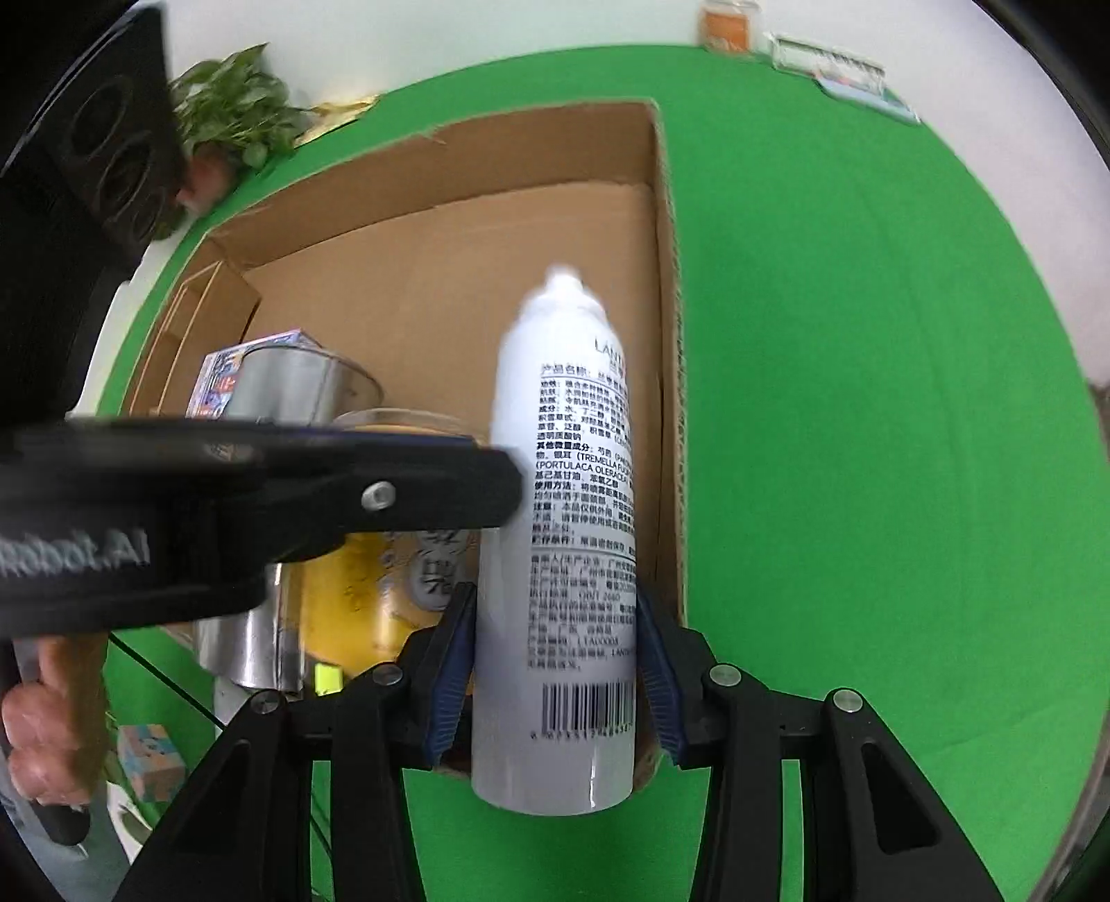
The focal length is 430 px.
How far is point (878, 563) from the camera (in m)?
0.17
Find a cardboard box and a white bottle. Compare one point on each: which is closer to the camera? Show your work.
Cardboard box: at (410, 252), depth ≈ 27.0 cm
White bottle: at (556, 583), depth ≈ 10.5 cm
Comparison: 10.5 < 27.0
Closer to the camera: white bottle
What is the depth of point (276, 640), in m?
0.14
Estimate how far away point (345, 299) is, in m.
0.27
